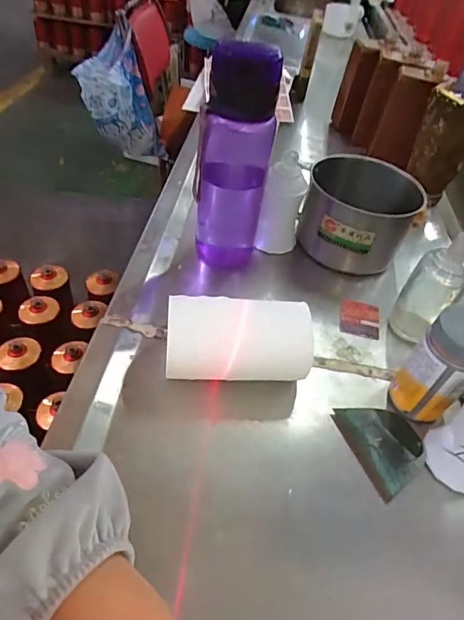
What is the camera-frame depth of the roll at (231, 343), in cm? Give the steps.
Opposite edges: (166, 337), (313, 343)
True size across the line of sight ≈ 13.5 cm
Size in the image = √((313 − 166)² + (343 − 337)²) = 147 px
Focal length ≈ 450 px
Depth = focal length × true size / size in the image = 450 × 13.5 / 147 = 41.3 cm
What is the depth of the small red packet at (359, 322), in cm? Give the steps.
Opposite edges: (345, 299), (378, 339)
True size across the line of sight ≈ 5.8 cm
Size in the image = √((378 − 345)² + (339 − 299)²) = 52 px
Depth = focal length × true size / size in the image = 450 × 5.8 / 52 = 50.2 cm
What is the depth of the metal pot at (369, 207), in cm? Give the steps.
Opposite edges: (302, 208), (424, 208)
True size across the line of sight ≈ 15.3 cm
Size in the image = 424 − 302 = 122 px
Depth = focal length × true size / size in the image = 450 × 15.3 / 122 = 56.4 cm
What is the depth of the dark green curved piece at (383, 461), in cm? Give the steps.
Opposite edges: (334, 408), (392, 500)
True size across the line of sight ≈ 9.4 cm
Size in the image = √((392 − 334)² + (500 − 408)²) = 109 px
Depth = focal length × true size / size in the image = 450 × 9.4 / 109 = 38.8 cm
